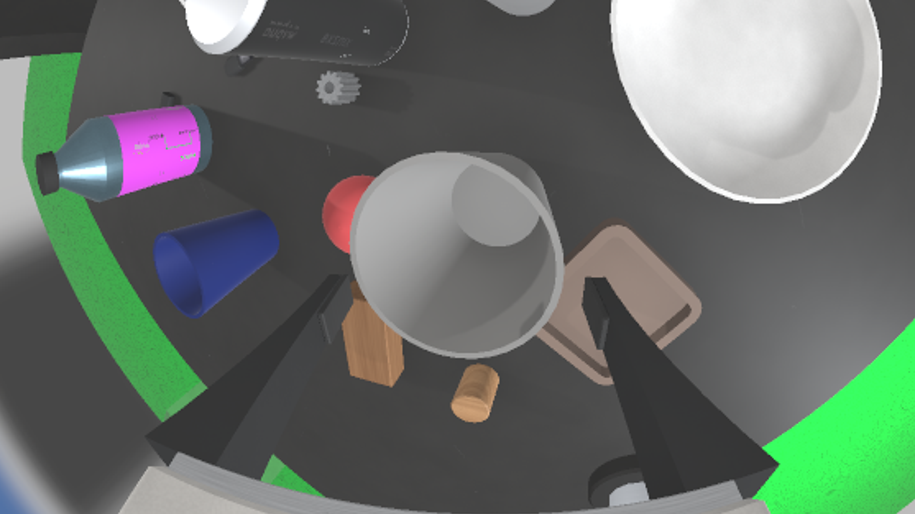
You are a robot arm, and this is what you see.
Right or left: which way to slide the gripper toward the bowl at x=746, y=46?
Answer:
Right for the bowl at x=746, y=46.
Measured only along the gripper's pointing direction, how far away from the fingertips is the tray at x=629, y=284?
Answer:
8.9 centimeters or so.
How far forward is the can at x=289, y=4, measured from the fingertips along where the gripper points?
Answer:
Roughly 1.8 centimeters.
Seen from my wrist camera, is the gear at x=342, y=87 above or below my line, and how far?
Answer:
About 7.1 centimeters up.
